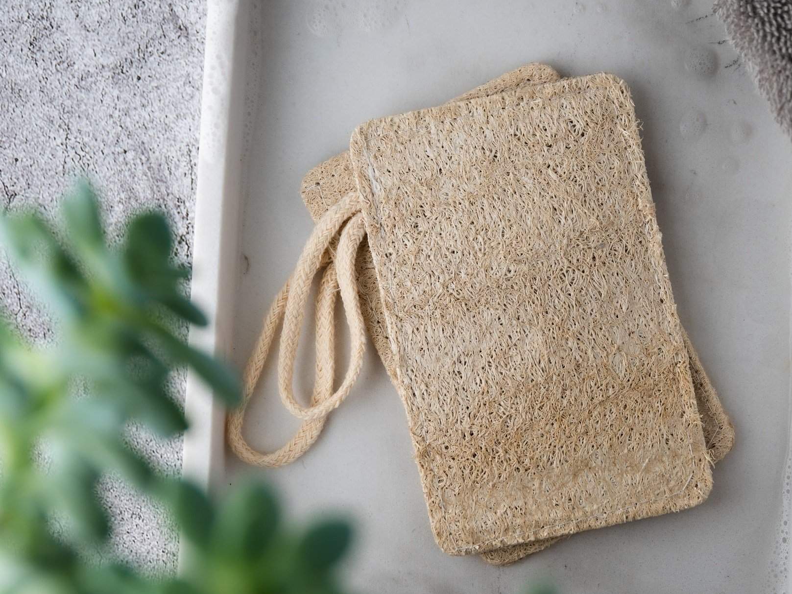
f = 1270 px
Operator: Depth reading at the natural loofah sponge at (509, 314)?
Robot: It's 34.9 centimeters away.
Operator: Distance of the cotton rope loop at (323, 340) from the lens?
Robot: Around 35.5 centimeters.
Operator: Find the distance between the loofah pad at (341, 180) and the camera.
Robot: 35.7 centimeters.
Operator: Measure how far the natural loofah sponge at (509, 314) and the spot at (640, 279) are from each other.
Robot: That's roughly 3.8 centimeters.
